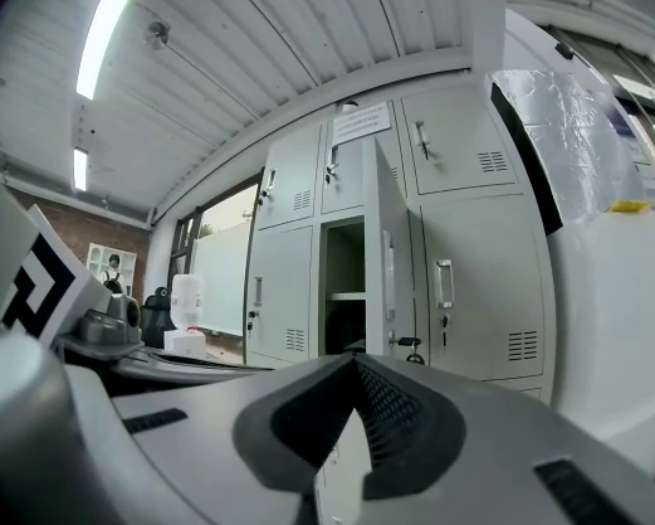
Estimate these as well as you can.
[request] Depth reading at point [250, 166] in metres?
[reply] 2.10
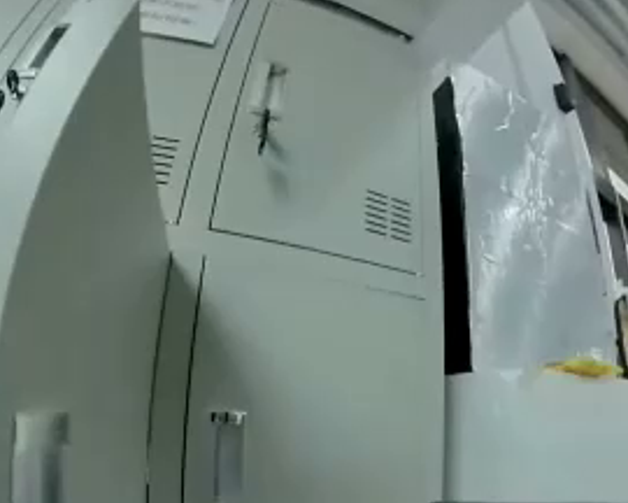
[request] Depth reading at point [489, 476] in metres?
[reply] 0.34
